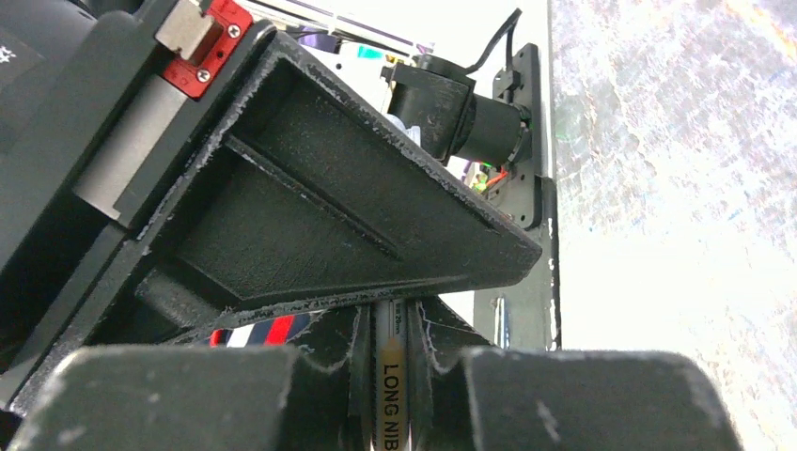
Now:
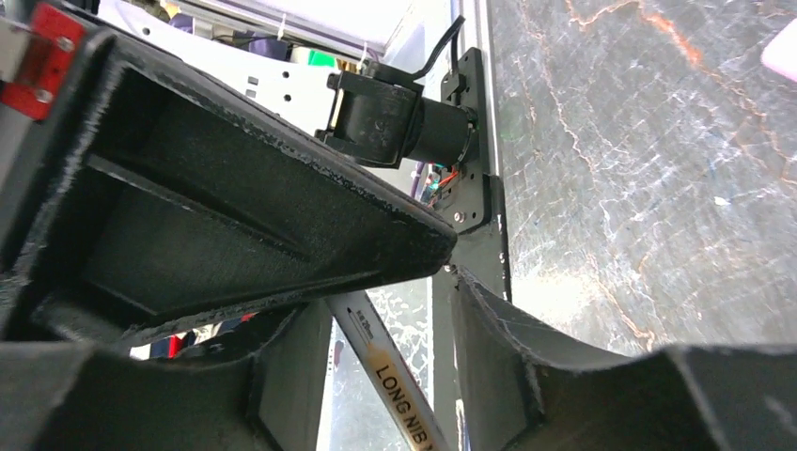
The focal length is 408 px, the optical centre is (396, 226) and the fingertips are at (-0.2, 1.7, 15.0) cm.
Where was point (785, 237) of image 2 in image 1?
out of view
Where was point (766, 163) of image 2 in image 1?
out of view
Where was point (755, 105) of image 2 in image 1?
out of view
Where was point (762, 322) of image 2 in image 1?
out of view
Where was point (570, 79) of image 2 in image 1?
[637, 77]
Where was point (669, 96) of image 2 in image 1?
[758, 95]
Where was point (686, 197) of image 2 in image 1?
[774, 209]
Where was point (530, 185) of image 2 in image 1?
[586, 189]
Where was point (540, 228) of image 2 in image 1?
[596, 235]
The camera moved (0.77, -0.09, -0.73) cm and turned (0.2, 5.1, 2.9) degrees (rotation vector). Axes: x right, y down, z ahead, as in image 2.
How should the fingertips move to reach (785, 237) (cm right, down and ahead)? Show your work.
Match in image 1: out of view, so can't triangulate
Depth by eye ~ 17.7 cm
Right of the camera ~ 17.1 cm
Down from the camera ~ 0.5 cm
Offset = (right, down, depth) - fingertips = (17.1, 0.5, 17.7) - (-0.2, 1.7, 15.0) = (17.3, -1.2, 2.7) cm
Between the fingers? no
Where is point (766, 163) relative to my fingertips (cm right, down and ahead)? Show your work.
Match in image 1: out of view, so can't triangulate
Depth by eye ~ 18.8 cm
Right of the camera ~ 17.3 cm
Down from the camera ~ -3.0 cm
Offset = (right, down, depth) - fingertips = (17.3, -3.0, 18.8) - (-0.2, 1.7, 15.0) = (17.5, -4.7, 3.8) cm
Between the fingers? no
